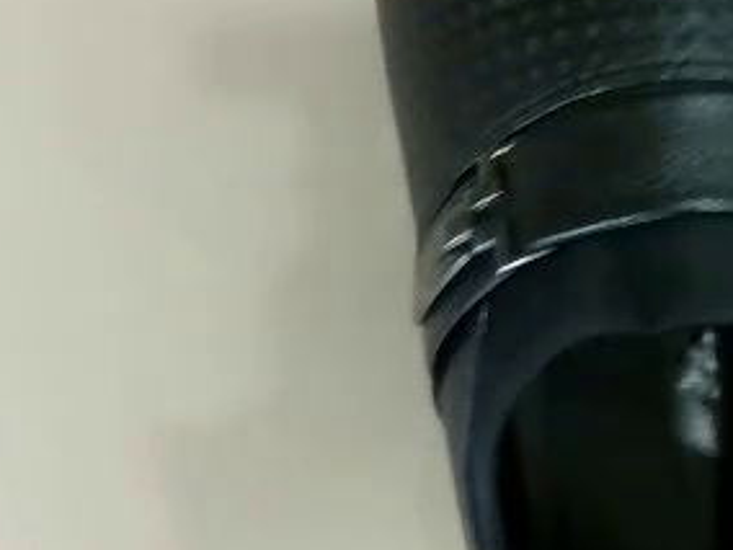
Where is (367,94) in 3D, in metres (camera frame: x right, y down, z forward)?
(0.000, -0.045, 0.229)

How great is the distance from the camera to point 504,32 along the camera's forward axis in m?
0.163

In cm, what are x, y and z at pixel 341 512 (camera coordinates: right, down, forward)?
(-0.7, 6.7, 25.9)

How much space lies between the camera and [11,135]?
24.0 cm

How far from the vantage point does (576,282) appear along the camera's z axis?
0.140m

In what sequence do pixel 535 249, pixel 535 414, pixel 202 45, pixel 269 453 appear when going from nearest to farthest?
pixel 535 249 < pixel 535 414 < pixel 202 45 < pixel 269 453

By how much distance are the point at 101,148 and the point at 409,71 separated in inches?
3.69

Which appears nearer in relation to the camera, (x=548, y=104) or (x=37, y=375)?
(x=548, y=104)

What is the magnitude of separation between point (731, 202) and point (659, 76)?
0.082ft

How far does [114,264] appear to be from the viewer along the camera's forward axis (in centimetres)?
24.7

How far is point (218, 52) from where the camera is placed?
230mm

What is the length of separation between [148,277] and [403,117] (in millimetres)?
91

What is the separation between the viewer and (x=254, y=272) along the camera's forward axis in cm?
24.4

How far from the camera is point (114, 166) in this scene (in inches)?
9.44

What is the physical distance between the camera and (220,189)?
0.784ft

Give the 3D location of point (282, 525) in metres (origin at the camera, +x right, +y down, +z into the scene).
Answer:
(-0.024, 0.072, 0.263)

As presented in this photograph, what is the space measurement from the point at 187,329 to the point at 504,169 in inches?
4.80

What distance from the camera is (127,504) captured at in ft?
0.874

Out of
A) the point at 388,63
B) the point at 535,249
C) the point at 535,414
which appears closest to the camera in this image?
the point at 535,249

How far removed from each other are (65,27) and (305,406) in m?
0.120

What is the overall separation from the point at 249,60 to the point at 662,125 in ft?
0.393

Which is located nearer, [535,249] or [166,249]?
[535,249]
